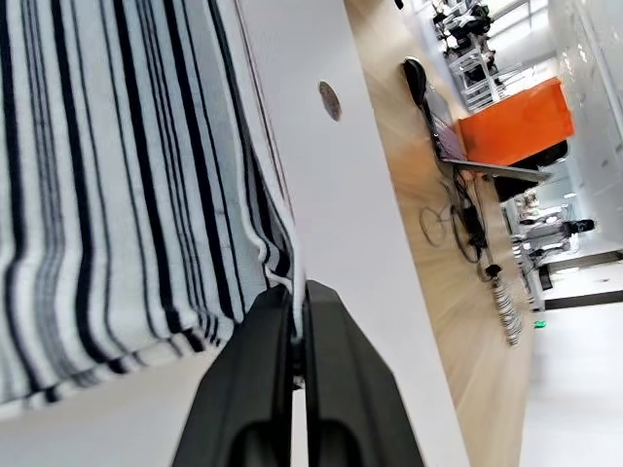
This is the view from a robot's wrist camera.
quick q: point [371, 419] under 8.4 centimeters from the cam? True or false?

true

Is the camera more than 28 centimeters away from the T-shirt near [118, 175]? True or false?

false

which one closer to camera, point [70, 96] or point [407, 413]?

The closer one is point [407, 413].

